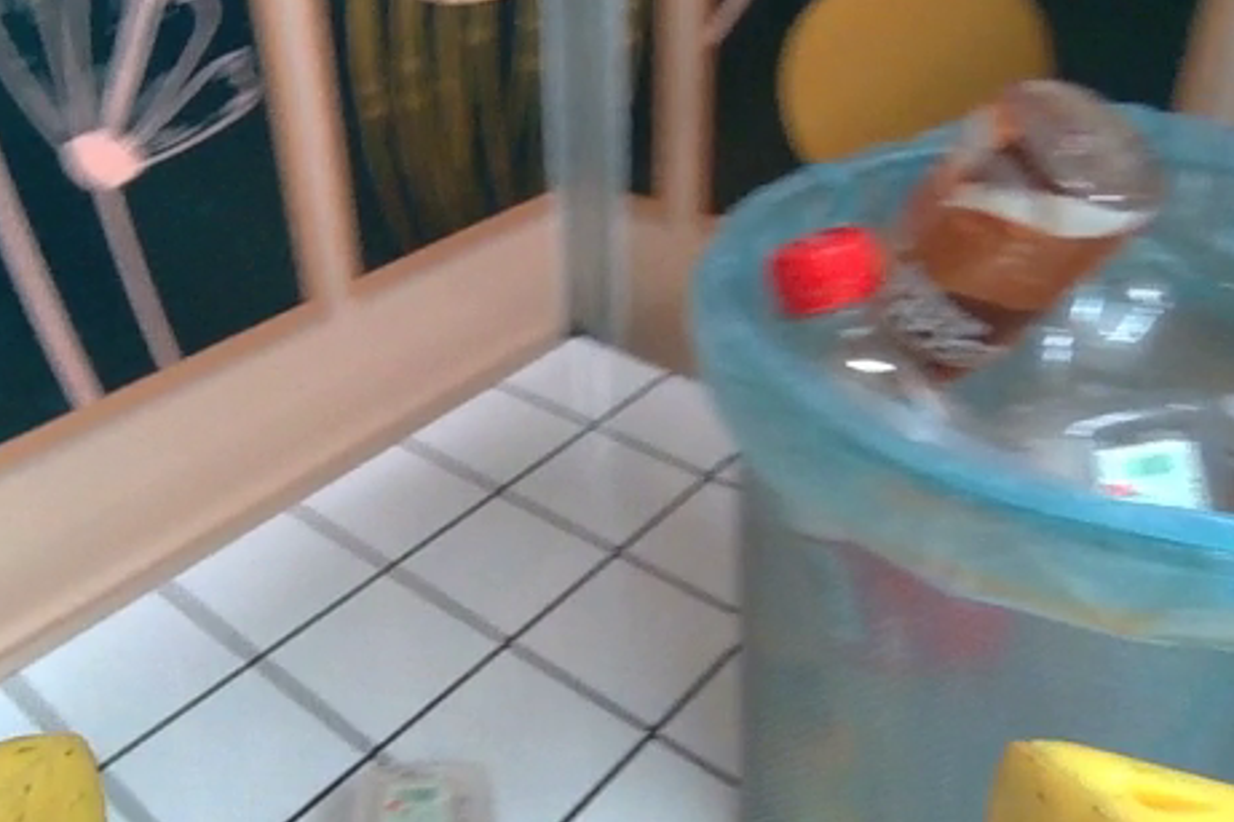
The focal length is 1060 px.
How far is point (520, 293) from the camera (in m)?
0.883
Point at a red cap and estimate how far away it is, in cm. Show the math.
Pixel: (828, 271)
Opposite edges: (775, 288), (881, 253)
Apparent size = √((881 - 775)² + (288 - 253)²) = 112 px
True size ≈ 3.2 cm
Distance = focal length × true size / apparent size = 1060 × 3.2 / 112 = 30.3 cm
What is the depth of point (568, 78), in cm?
82.5
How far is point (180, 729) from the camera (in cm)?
55.3
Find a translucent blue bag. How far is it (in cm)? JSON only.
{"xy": [999, 534], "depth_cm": 23.1}
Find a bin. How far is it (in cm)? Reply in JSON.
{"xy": [882, 633], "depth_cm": 28.9}
